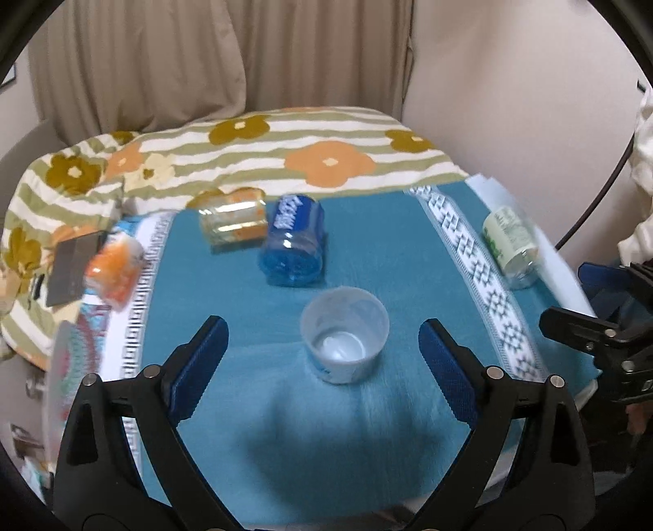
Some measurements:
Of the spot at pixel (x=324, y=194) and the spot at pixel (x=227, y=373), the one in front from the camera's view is the spot at pixel (x=227, y=373).
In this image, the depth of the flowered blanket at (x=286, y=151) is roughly 82.3 centimeters.
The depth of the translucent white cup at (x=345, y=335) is 23.1 centimeters.
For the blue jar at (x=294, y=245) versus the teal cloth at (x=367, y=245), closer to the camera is the blue jar.
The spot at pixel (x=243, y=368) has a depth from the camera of 21.0 centimeters.
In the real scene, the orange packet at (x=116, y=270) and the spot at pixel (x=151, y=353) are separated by 10.8 centimeters, point to point.
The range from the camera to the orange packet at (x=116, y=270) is 22.2 centimeters.
